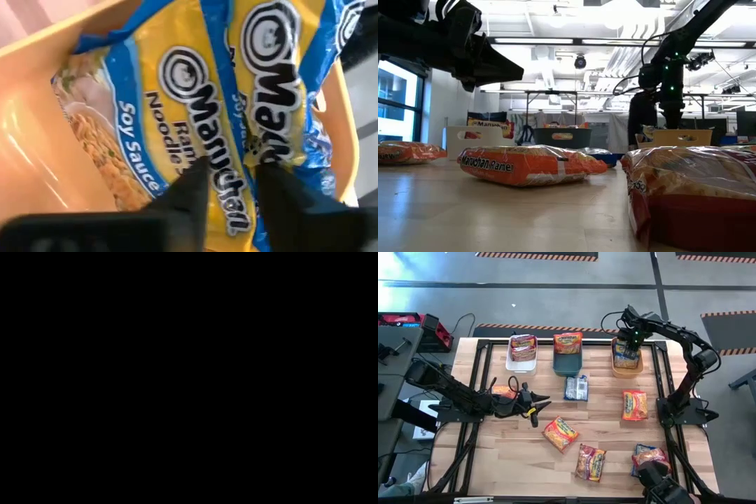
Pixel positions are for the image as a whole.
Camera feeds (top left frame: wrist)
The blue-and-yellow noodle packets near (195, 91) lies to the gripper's left.
